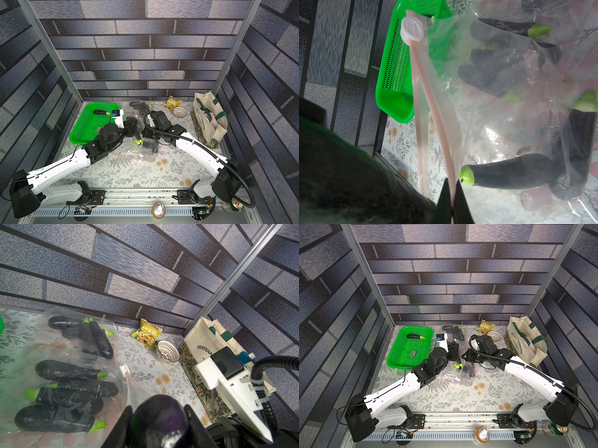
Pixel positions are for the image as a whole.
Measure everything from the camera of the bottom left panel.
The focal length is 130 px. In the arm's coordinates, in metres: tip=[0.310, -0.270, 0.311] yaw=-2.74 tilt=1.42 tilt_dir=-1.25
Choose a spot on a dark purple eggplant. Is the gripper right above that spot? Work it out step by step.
Dark purple eggplant: at (159, 420)
Where the gripper would land: (156, 410)
Offset right in the picture ~ -0.010 m, ignoring height (the point only appears right of the landing spot because of the viewpoint)
Offset up in the picture ~ -0.015 m
Picture right, in the arm's axes = (cos(yaw), sin(yaw)) = (cos(-2.74), sin(-2.74)) = (-0.920, -0.391)
Picture up, in the arm's axes = (-sin(yaw), cos(yaw)) = (0.391, -0.920)
Move = offset right * picture right + offset up * picture up = -0.010 * (-0.920, -0.391) + (-0.015) * (0.391, -0.920) = (0.003, 0.018) m
New position = tip + move = (0.310, -0.270) + (0.003, 0.018) = (0.313, -0.252) m
Distance to move = sqrt(0.003**2 + 0.018**2) = 0.018 m
Lined up (within 0.02 m)? 0.018 < 0.02, so yes
